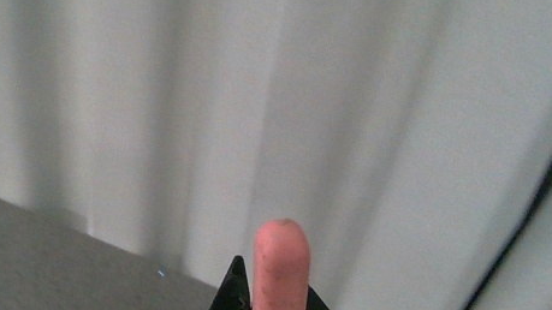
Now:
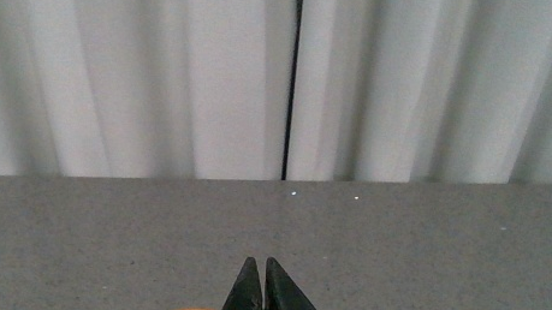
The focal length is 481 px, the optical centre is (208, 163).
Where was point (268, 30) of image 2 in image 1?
[494, 228]
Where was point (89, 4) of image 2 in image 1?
[281, 133]
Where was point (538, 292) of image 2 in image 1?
out of view
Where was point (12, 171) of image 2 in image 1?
[137, 250]
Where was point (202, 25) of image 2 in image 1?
[408, 194]
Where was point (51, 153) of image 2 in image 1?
[181, 243]
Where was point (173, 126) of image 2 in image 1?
[326, 268]
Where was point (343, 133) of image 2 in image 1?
out of view
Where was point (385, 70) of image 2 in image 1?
out of view
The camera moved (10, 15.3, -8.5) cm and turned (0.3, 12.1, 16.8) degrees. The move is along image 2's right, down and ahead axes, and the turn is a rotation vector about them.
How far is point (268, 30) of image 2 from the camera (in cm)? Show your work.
In image 1: (494, 228)
Lens distortion: small
Without the rotation = (494, 228) rotated by (-0.3, -12.1, -16.8) degrees = (377, 161)
Parallax in y = 161 - 30 = 131 px
Pixels from centre = 161 - 163 = -2 px
Depth = (focal length * move down - pixels from centre * move ahead) / parallax = (481 * 15.3 - (-2) * (-8.5)) / 131 = (7359.3 - 17) / 131 = 7342.3 / 131 = 56.0 cm
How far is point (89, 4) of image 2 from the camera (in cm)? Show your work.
In image 1: (281, 133)
Lens distortion: small
Without the rotation = (281, 133) rotated by (-0.3, -12.1, -16.8) degrees = (169, 131)
Parallax in y = 131 - 4 = 127 px
Pixels from centre = 131 - 163 = -32 px
Depth = (focal length * move down - pixels from centre * move ahead) / parallax = (481 * 15.3 - (-32) * (-8.5)) / 127 = (7359.3 - 272) / 127 = 7087.3 / 127 = 55.8 cm
